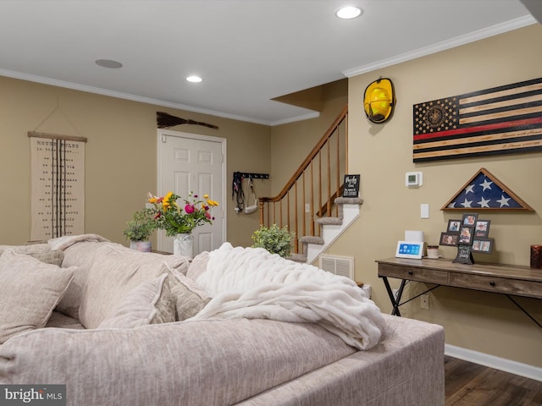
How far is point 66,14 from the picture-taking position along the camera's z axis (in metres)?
2.67

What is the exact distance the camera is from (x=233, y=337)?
878mm

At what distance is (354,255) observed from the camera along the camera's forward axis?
148 inches

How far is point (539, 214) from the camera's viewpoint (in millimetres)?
2676

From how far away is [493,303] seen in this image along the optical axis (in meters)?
2.89

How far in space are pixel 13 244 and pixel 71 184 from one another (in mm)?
803

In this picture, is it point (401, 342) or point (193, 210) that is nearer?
point (401, 342)

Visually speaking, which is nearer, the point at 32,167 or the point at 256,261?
the point at 256,261

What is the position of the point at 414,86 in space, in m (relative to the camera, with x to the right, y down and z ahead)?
(1.24, -1.00, 3.33)

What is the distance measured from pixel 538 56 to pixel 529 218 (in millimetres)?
1140

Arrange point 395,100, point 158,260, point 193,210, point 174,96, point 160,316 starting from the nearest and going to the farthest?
point 160,316, point 158,260, point 193,210, point 395,100, point 174,96

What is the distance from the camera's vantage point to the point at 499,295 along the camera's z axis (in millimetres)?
2861

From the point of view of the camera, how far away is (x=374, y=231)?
360cm

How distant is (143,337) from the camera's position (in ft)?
2.56

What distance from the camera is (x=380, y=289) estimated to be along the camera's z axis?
357cm

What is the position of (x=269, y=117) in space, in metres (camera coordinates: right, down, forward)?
(-0.02, -1.29, 5.86)

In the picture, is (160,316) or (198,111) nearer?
(160,316)

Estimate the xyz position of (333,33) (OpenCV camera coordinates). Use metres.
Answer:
(0.48, -1.30, 2.96)

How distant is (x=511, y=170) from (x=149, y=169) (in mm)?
3801

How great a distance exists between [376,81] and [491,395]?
260cm

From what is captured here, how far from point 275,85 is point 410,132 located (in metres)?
1.62

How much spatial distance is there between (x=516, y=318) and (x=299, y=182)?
3446 millimetres

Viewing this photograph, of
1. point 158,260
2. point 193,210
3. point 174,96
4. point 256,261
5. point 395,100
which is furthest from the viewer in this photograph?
point 174,96
